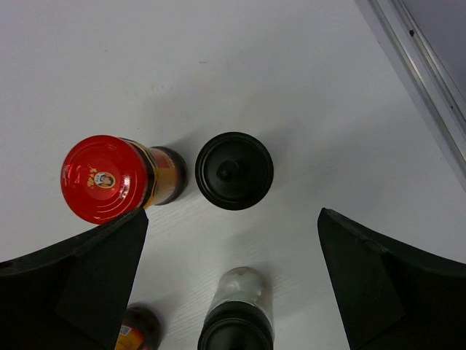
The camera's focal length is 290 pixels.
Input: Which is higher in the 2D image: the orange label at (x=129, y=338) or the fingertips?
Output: The fingertips.
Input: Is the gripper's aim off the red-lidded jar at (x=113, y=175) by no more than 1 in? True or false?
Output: False.
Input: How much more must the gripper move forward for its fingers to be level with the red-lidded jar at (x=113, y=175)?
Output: 50 mm.
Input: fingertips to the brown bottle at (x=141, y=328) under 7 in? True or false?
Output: False.
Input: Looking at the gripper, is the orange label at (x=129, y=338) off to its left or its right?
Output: Left.
